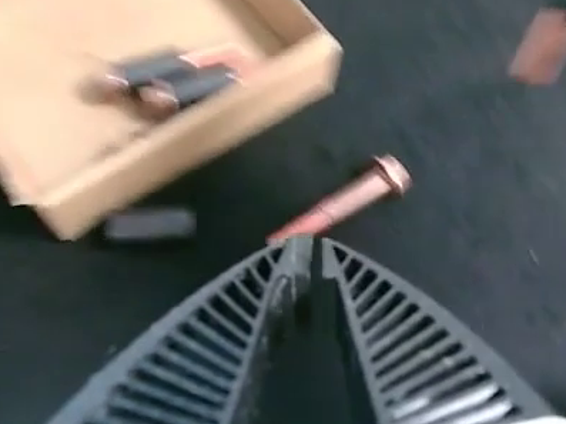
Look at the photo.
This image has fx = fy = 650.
Prompt: If you stretched a string from the bare sleeve seen at (150, 224) straight to the loose bolt seen at (345, 197), how long would it be? A rough figure will do.
Response: 96 millimetres

Prompt: How wide does the bare sleeve measure? A rough figure will do.
Response: 17 millimetres

